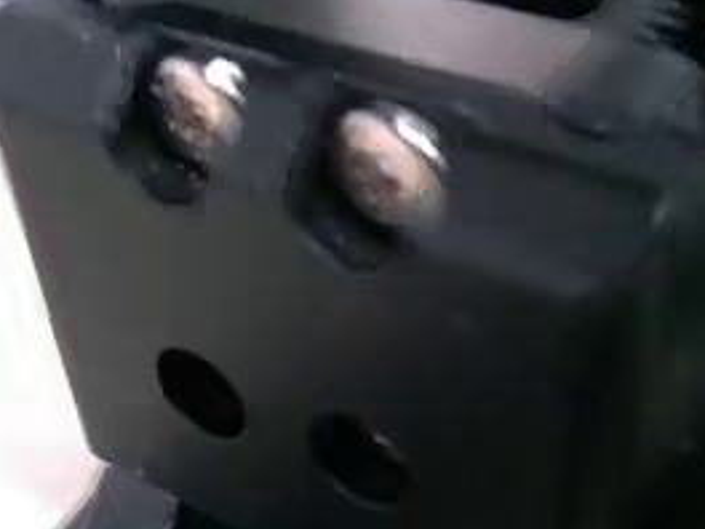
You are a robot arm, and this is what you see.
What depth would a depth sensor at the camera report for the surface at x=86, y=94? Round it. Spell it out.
Six centimetres

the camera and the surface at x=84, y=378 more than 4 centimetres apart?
Yep

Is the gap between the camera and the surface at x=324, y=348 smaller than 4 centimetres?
Nope

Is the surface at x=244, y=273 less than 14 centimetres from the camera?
Yep

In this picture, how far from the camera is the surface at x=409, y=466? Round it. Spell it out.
Five centimetres

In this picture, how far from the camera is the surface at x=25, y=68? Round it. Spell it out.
Six centimetres

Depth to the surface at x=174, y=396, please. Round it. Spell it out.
Six centimetres

